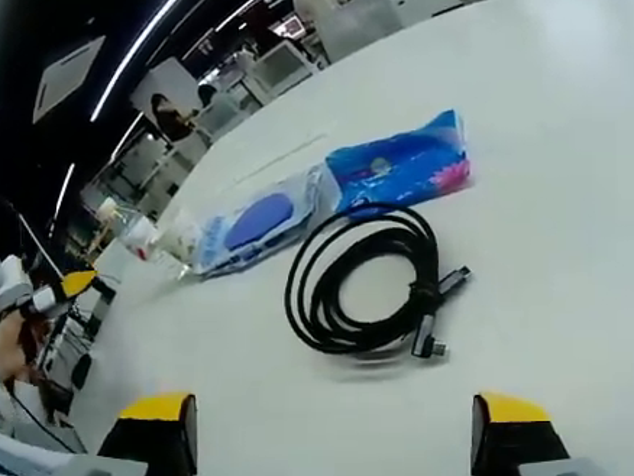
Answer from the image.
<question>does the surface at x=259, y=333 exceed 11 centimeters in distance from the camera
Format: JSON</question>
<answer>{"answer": true}</answer>
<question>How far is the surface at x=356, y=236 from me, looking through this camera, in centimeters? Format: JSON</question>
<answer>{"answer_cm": 26.3}</answer>
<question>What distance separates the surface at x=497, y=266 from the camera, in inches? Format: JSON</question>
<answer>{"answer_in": 6.4}</answer>
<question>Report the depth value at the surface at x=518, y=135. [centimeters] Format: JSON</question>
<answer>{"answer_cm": 21.7}</answer>
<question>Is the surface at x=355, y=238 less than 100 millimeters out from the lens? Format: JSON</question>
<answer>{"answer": false}</answer>
